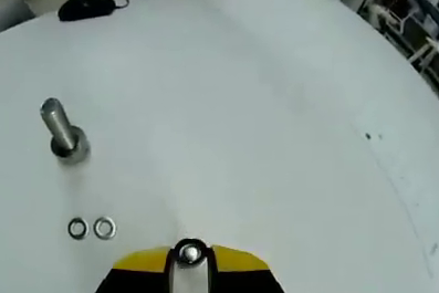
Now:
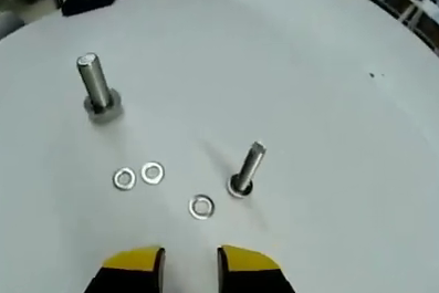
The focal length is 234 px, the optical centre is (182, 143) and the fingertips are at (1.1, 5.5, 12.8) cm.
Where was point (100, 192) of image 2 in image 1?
[55, 236]
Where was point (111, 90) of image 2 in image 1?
[78, 132]
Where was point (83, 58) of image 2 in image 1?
[46, 106]
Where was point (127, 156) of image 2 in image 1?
[82, 207]
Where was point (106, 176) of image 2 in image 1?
[62, 223]
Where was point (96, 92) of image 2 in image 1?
[61, 135]
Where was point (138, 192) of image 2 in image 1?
[88, 244]
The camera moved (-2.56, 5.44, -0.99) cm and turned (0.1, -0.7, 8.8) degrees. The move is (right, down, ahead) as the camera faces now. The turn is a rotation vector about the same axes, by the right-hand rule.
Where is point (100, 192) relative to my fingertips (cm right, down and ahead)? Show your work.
Match in image 1: (55, 236)
Lens distortion: too large to triangulate
Depth by eye: about 17.7 cm
Right of the camera: about -6.6 cm
Down from the camera: about 3.9 cm
Offset = (right, down, depth) - fingertips = (-6.6, 3.9, 17.7) - (1.1, 5.5, 12.8) = (-7.7, -1.6, 4.9) cm
Between the fingers? no
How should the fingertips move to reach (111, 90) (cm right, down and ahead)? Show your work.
Match in image 1: (78, 132)
Lens distortion: small
Without the rotation = (78, 132) rotated by (-0.1, 0.7, -8.8) degrees = (81, 148)
Parallax in y = 148 - 90 = 58 px
Pixels from centre = 148 - 143 = 5 px
Depth = (focal length * move down - pixels from centre * move ahead) / parallax = (234 * 5.44 - 5 * (-0.99)) / 58 = (1272.96 - (-4.95)) / 58 = 1277.91 / 58 = 22.0 cm
Right of the camera: about -7.0 cm
Down from the camera: about -5.3 cm
Offset = (right, down, depth) - fingertips = (-7.0, -5.3, 22.0) - (1.1, 5.5, 12.8) = (-8.1, -10.8, 9.2) cm
Between the fingers? no
